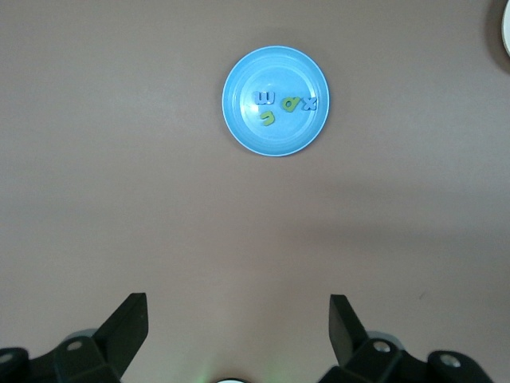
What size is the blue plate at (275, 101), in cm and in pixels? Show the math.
Actual size ≈ 19.8 cm
Edges: (275, 46), (275, 155)
Size in pixels = 155 - 46 = 109 px
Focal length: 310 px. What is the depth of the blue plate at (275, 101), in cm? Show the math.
Depth = focal length · actual size / size in pixels = 310 · 19.8 / 109 = 56.3 cm
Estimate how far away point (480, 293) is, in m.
0.643
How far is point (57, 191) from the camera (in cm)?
64.2
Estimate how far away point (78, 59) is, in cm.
59.5
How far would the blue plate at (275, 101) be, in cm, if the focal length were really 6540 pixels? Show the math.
Depth = focal length · actual size / size in pixels = 6540 · 19.8 / 109 = 1188.0 cm
